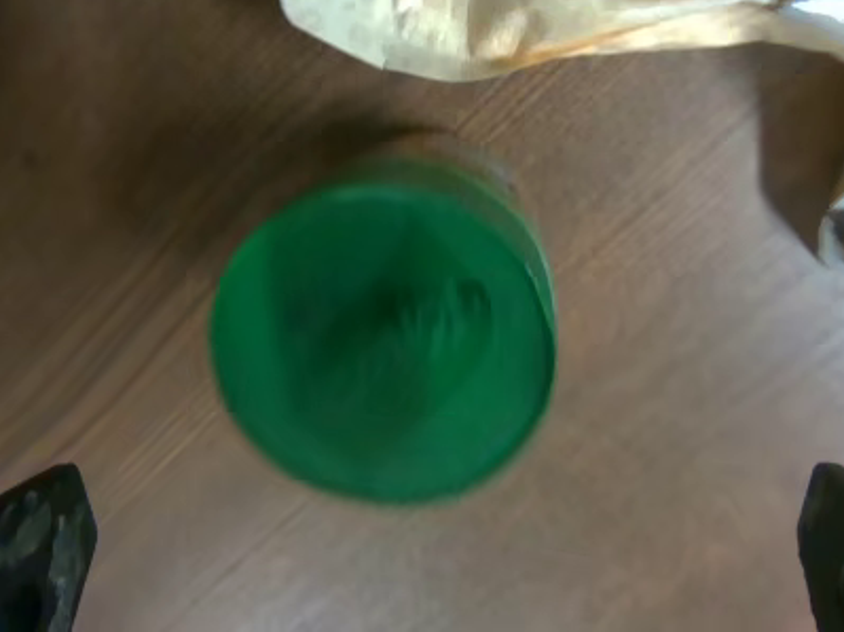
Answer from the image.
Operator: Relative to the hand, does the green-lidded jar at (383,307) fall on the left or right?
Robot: Left
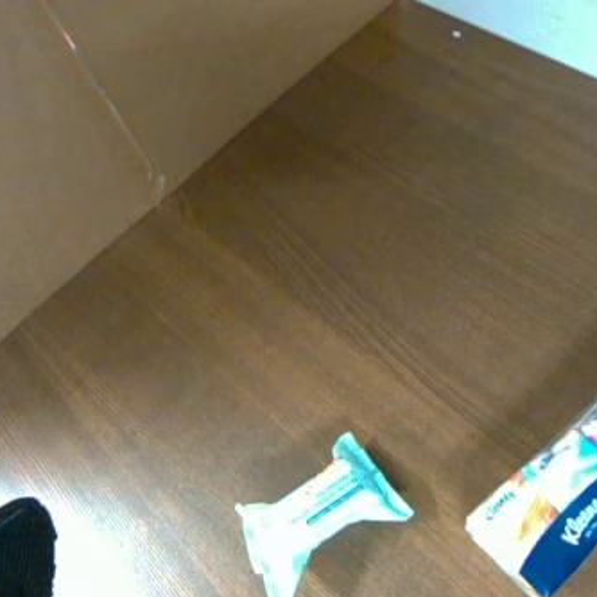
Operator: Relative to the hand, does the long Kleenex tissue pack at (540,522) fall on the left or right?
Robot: Right
